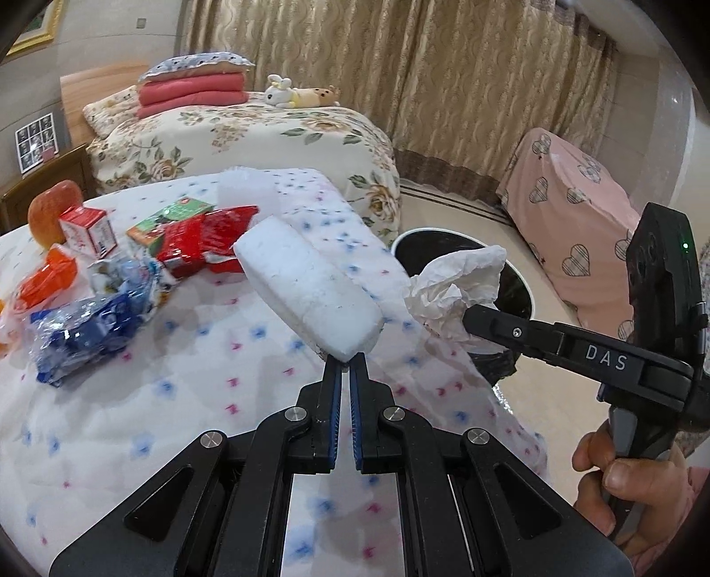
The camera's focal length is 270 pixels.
distance from the surface at x=557, y=151 to the white foam block at pixel x=306, y=295: 198.0 cm
camera-to-bed at pixel x=133, y=421 distance: 11.2 cm
red packet (x, y): x=194, y=237
the crumpled wrapper at pixel x=457, y=284 z-depth: 15.1 cm
